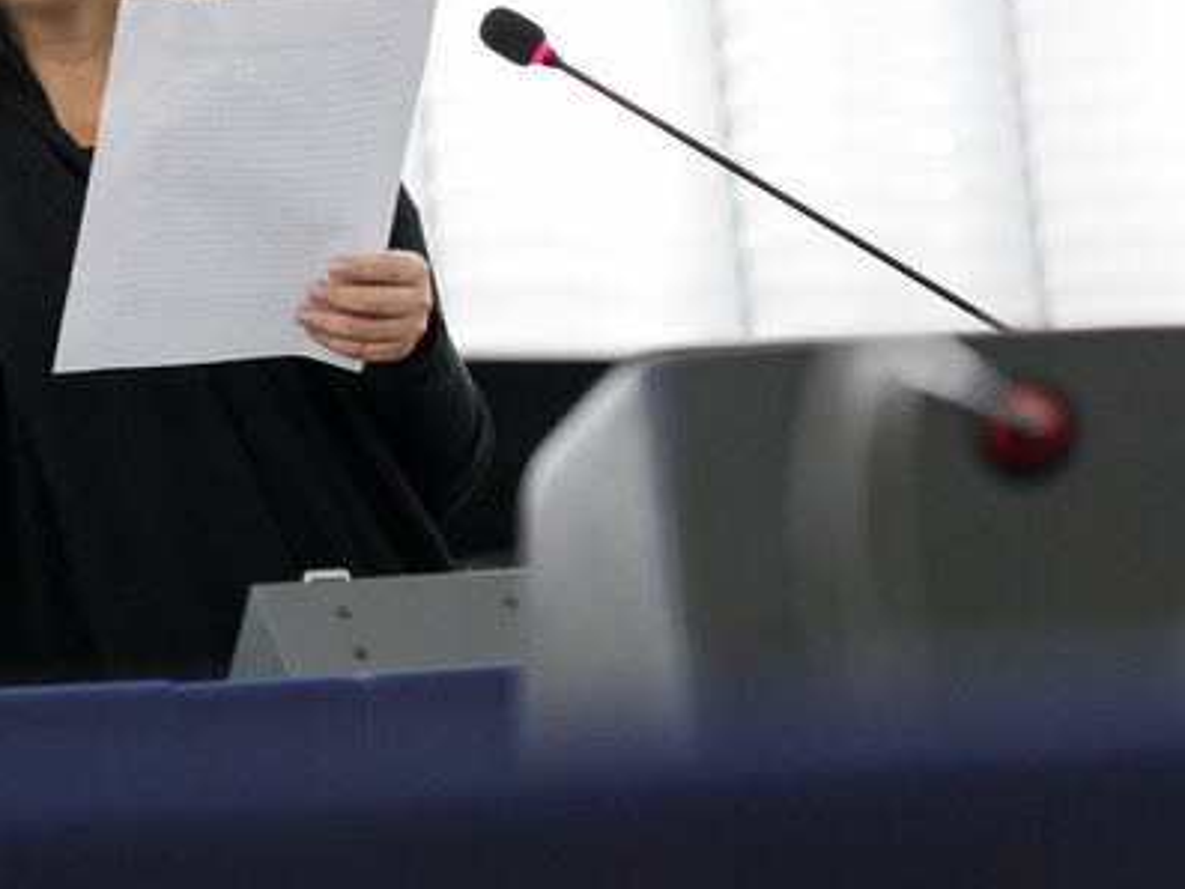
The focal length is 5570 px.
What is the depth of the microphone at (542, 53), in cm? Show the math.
Edges: (487, 9), (990, 329)
True span across the view ≈ 41.9 cm
Span in the image = √((990 − 487)² + (329 − 9)²) = 596 px
Distance = focal length × true span / span in the image = 5570 × 41.9 / 596 = 391.6 cm
